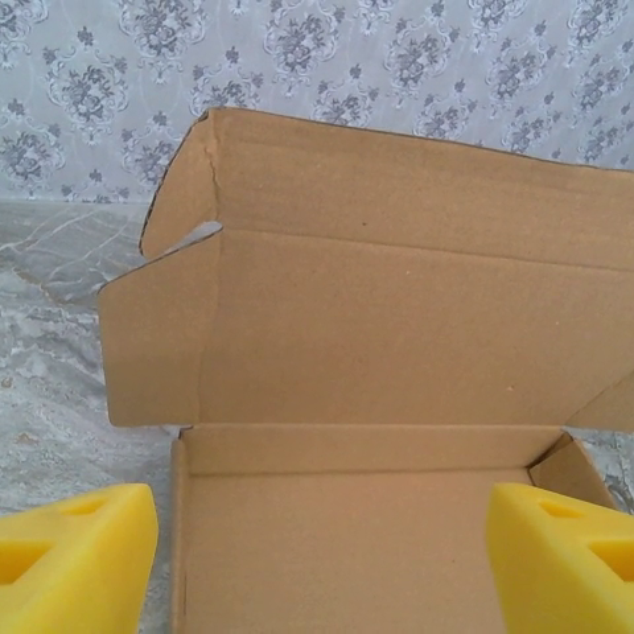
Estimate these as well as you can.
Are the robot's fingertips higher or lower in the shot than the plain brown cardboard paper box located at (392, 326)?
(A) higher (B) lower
(B)
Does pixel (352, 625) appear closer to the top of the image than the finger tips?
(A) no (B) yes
(A)
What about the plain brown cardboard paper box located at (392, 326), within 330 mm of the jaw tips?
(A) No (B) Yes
(B)
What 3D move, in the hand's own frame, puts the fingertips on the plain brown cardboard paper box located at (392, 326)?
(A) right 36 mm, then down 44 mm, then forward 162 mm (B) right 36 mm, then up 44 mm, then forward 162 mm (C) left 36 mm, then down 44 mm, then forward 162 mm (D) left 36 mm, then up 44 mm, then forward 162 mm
(A)
